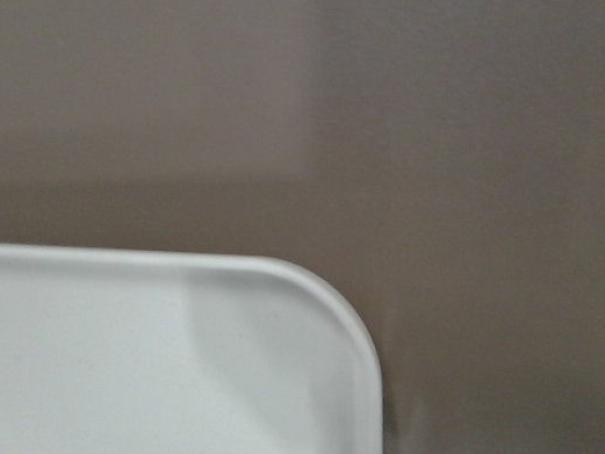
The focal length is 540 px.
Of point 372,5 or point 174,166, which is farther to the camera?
point 174,166

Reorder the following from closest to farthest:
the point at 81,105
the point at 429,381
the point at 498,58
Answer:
the point at 498,58, the point at 429,381, the point at 81,105

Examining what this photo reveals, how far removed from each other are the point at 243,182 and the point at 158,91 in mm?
44

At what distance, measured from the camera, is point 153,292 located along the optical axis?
0.185 meters

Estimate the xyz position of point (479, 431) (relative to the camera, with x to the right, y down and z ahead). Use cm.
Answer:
(5.9, 6.8, 17.5)

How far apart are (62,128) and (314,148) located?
0.096m

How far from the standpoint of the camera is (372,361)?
0.567 feet

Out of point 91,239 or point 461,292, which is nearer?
point 461,292

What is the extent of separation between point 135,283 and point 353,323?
2.98 inches

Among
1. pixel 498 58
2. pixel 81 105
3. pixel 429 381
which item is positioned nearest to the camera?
pixel 498 58

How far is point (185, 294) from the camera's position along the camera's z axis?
18.3 cm

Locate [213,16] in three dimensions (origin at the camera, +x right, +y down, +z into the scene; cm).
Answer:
(-2.9, -6.9, 17.9)

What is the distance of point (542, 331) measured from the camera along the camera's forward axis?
0.164 metres

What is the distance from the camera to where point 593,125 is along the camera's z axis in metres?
0.151

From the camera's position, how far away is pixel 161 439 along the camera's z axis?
7.42 inches

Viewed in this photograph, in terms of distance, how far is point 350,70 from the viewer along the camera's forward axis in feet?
0.553

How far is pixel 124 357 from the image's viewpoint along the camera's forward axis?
0.189m

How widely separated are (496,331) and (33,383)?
0.536 ft

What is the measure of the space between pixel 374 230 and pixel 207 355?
2.78 inches

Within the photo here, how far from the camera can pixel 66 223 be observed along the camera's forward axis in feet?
0.685

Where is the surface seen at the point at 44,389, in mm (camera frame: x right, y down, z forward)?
(-93, 59, 197)

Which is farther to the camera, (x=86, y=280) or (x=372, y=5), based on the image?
(x=86, y=280)

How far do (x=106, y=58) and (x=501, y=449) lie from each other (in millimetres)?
190
